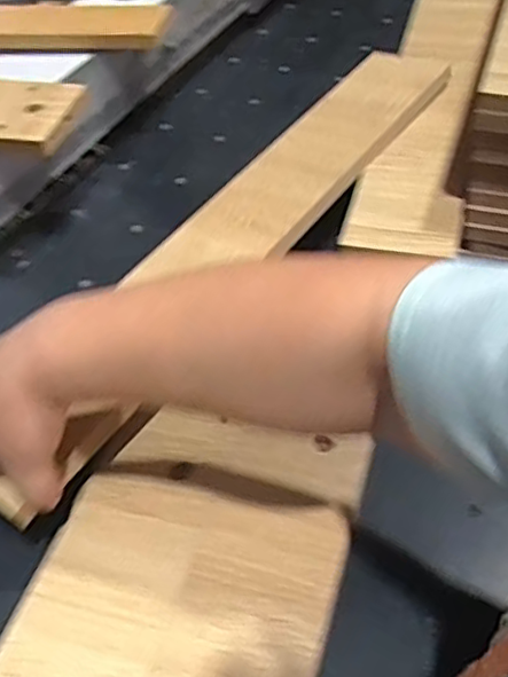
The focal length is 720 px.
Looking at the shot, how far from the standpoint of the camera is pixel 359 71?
2.406 ft

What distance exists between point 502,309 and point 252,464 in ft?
0.85

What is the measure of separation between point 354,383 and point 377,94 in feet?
1.51

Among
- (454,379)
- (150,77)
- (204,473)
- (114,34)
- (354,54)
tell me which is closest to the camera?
(454,379)

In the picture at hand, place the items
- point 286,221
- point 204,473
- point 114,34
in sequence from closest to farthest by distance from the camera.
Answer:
1. point 204,473
2. point 286,221
3. point 114,34

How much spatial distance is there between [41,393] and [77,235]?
340mm

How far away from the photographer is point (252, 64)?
91.1 cm

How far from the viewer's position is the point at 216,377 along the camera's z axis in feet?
1.16

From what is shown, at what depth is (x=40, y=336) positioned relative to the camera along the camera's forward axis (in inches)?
15.20

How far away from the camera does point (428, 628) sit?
16.73 inches

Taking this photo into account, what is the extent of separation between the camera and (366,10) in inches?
40.25

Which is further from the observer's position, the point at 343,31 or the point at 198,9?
the point at 343,31

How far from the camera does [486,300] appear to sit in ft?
0.93

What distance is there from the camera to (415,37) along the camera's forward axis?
31.14 inches

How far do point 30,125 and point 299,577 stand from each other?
16.73 inches

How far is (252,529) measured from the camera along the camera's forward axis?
18.18 inches

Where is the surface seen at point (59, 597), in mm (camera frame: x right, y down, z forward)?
(-117, 157, 447)

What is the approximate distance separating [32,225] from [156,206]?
0.12 metres

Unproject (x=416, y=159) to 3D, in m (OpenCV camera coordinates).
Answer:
(0.149, -0.164, 0.644)

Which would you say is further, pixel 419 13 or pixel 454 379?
pixel 419 13

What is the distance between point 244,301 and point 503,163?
0.32 meters

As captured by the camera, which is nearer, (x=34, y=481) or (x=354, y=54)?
(x=34, y=481)

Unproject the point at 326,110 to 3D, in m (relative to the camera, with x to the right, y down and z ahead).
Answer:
(0.071, -0.224, 0.693)
